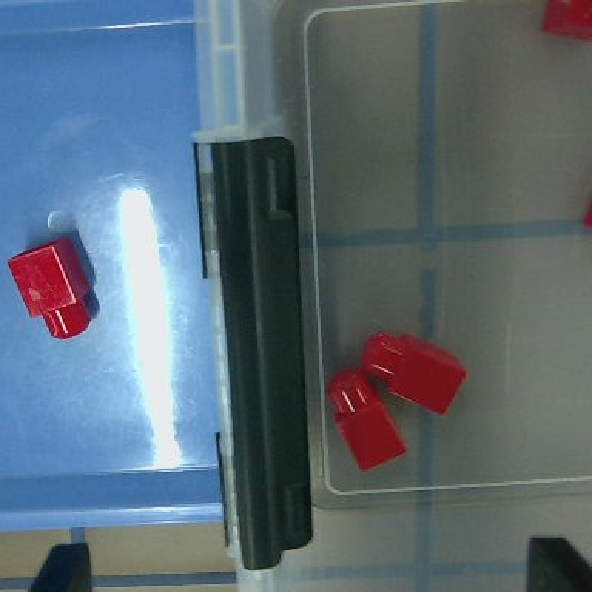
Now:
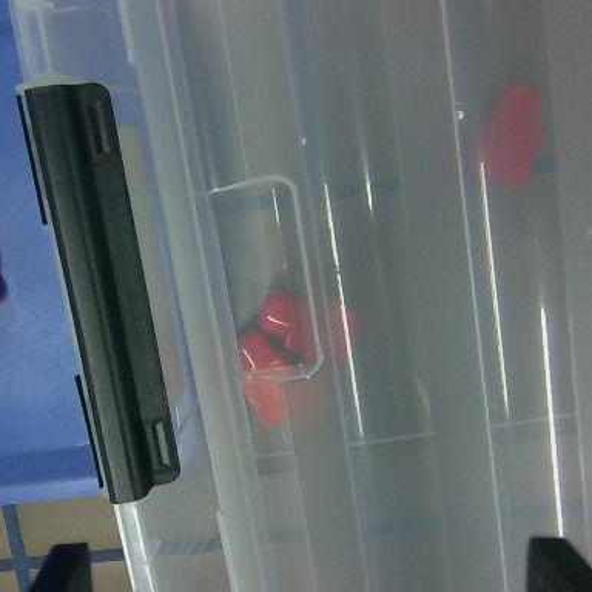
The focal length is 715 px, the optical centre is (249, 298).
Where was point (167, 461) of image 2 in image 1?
[301, 526]
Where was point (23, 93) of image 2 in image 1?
[208, 144]
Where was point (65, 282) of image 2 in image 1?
[226, 344]
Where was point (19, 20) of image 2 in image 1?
[213, 66]
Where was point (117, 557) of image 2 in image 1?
[177, 582]
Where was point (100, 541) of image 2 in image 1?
[168, 568]
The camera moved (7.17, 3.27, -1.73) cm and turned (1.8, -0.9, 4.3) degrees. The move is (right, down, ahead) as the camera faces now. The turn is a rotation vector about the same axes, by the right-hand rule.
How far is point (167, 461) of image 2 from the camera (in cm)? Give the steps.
Same point in image 1: (301, 526)
Lens distortion: small
With the camera's turn undone = (301, 526) rotated by (-1.8, 0.9, -4.3) degrees = (331, 546)
Parallax in x = 331 - 167 = 164 px
Pixels from centre = 331 - 249 = 82 px
Depth = (focal length * move right - pixels from centre * move ahead) / parallax = (715 * 7.17 - 82 * (-1.73)) / 164 = (5126.55 - (-141.86)) / 164 = 5268.41 / 164 = 32.1 cm
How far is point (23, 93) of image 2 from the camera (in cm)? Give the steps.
Same point in image 1: (208, 144)
Lens distortion: small
With the camera's turn undone = (208, 144) rotated by (-1.8, 0.9, -4.3) degrees = (209, 171)
Parallax in x = 209 - 23 = 186 px
Pixels from centre = 209 - 249 = -40 px
Depth = (focal length * move right - pixels from centre * move ahead) / parallax = (715 * 7.17 - (-40) * (-1.73)) / 186 = (5126.55 - 69.2) / 186 = 5057.35 / 186 = 27.2 cm
